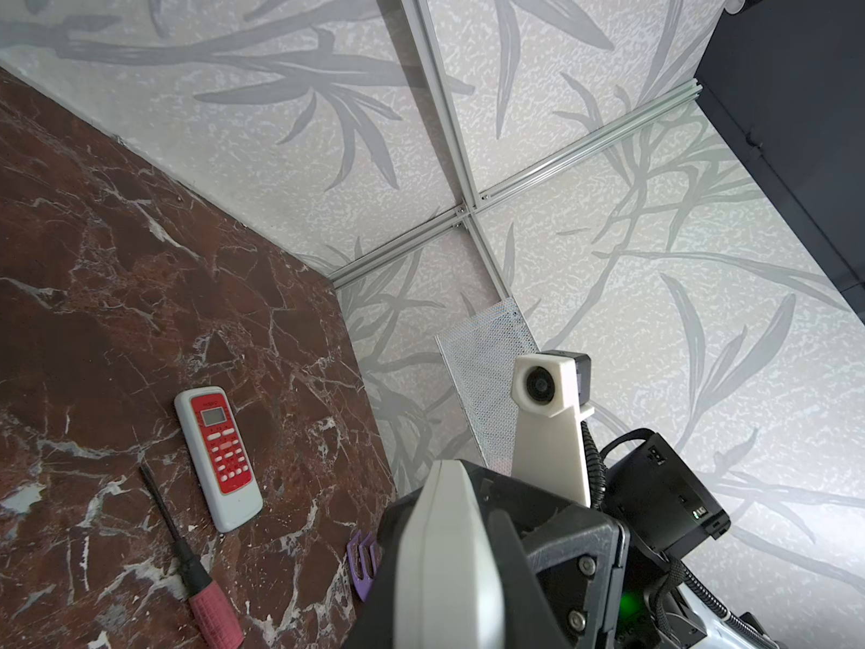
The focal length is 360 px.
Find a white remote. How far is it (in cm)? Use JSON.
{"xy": [206, 422], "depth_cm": 36.2}
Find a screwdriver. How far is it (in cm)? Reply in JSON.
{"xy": [214, 614], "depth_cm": 29.4}
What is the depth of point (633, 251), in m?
0.797
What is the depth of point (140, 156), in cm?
45.0
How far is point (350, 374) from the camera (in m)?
0.760
